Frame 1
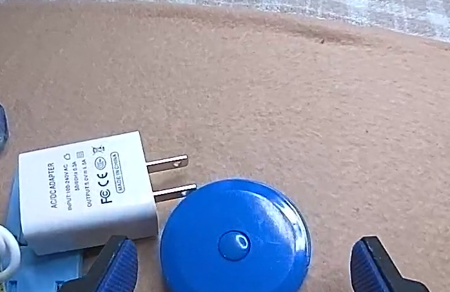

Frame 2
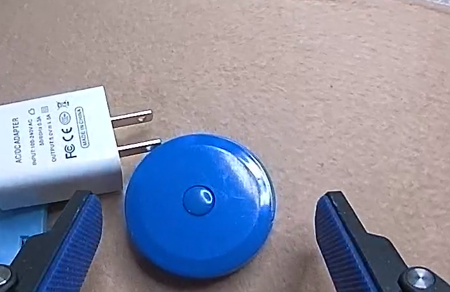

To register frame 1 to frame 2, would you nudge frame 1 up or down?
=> up
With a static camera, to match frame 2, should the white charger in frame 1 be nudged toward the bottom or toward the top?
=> toward the top
